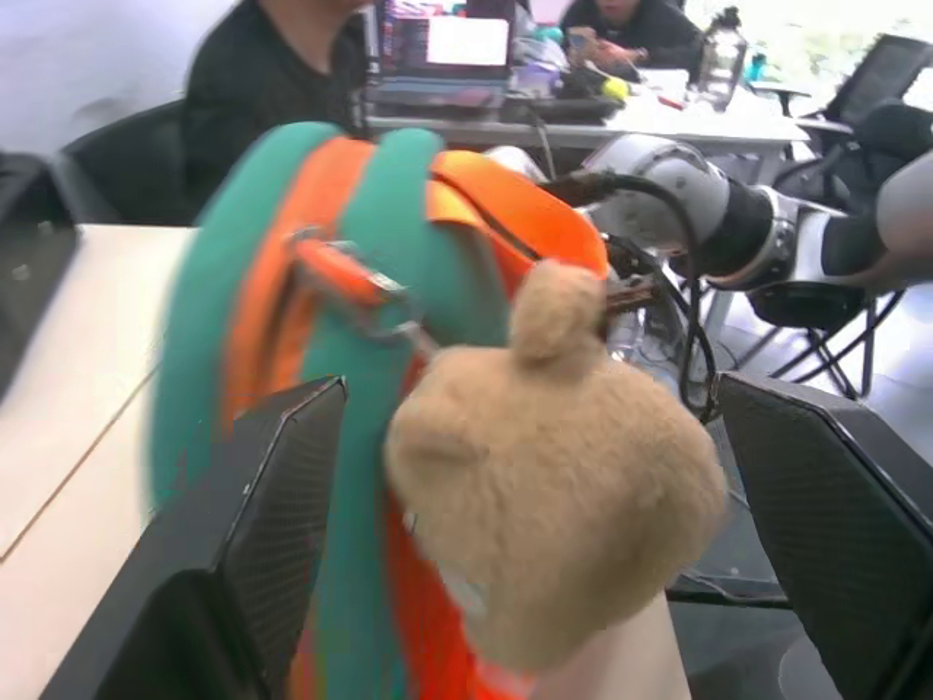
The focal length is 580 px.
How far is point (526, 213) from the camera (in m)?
0.200
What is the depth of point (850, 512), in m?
0.068
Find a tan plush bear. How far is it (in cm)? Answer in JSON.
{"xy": [559, 484], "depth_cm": 11.8}
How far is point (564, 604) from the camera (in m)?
0.120
